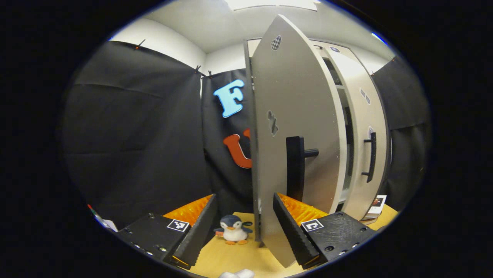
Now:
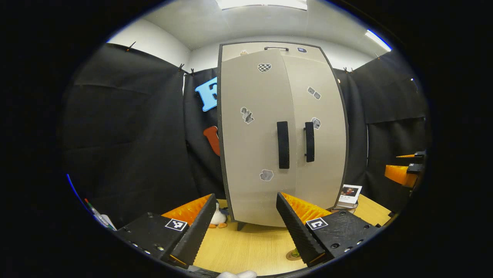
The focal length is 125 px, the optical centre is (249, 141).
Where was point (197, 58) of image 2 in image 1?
[213, 60]
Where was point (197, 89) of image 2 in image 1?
[216, 93]
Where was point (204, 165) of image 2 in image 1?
[223, 176]
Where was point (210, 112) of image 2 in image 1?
[231, 119]
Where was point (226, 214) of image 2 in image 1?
[248, 232]
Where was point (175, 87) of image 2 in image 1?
[192, 90]
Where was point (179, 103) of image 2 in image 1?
[197, 107]
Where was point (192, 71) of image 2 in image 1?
[209, 73]
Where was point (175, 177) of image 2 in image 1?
[191, 189]
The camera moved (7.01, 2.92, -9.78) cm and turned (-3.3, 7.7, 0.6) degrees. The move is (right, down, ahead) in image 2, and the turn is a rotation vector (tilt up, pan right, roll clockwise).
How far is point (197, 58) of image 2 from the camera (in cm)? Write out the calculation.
In image 1: (213, 60)
Lens distortion: too large to triangulate
Depth ≈ 129.6 cm
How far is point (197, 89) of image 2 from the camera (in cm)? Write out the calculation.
In image 1: (216, 93)
Lens distortion: too large to triangulate
Depth ≈ 102.1 cm
